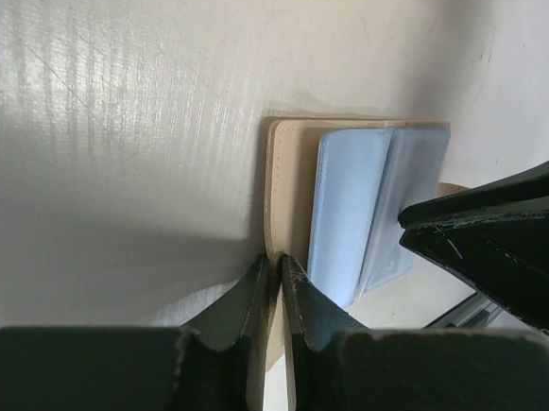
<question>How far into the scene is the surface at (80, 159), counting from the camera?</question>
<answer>3.5 inches</answer>
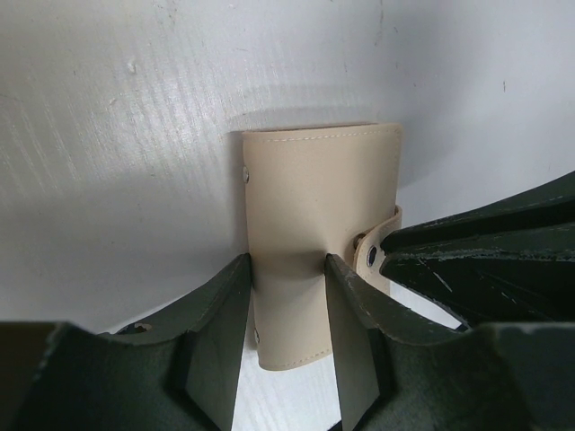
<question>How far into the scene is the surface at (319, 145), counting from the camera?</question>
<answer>5.4 inches</answer>
